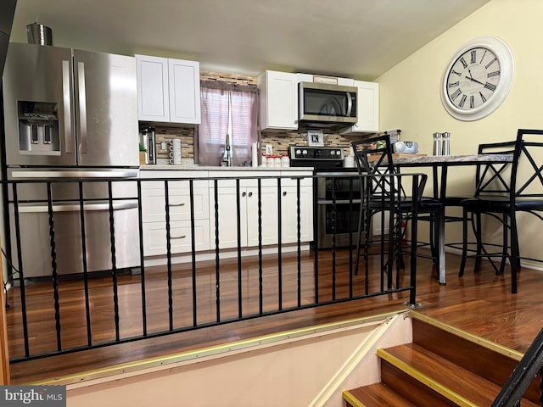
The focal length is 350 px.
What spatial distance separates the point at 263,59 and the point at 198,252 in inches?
86.1

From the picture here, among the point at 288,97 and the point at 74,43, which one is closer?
the point at 74,43

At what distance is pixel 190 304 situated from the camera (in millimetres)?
2107

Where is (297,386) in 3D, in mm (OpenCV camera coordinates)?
(131, 924, 1753)

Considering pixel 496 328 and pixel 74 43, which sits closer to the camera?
pixel 496 328

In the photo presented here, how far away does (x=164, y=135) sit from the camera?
369cm

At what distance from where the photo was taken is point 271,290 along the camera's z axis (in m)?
2.37

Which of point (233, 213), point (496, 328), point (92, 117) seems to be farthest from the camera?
point (233, 213)

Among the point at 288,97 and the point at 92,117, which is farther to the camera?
the point at 288,97

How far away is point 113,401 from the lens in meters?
1.43

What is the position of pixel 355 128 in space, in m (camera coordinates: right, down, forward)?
(1.06, -0.94, 4.36)

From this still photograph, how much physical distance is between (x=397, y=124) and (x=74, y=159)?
3447 millimetres

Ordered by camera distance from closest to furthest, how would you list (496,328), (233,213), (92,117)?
(496,328), (92,117), (233,213)

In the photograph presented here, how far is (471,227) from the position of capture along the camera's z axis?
3426mm

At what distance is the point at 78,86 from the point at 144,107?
0.64 m

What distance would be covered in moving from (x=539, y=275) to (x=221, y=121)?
129 inches

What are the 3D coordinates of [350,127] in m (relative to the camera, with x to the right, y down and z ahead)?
(1.01, -0.97, 4.43)

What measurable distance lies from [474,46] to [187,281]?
11.0 feet

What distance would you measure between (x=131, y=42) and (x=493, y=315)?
3537 millimetres

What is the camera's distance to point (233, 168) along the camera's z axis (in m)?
3.38

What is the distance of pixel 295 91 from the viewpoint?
13.0ft

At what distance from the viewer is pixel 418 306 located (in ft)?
6.53

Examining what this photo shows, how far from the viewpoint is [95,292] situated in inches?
95.6
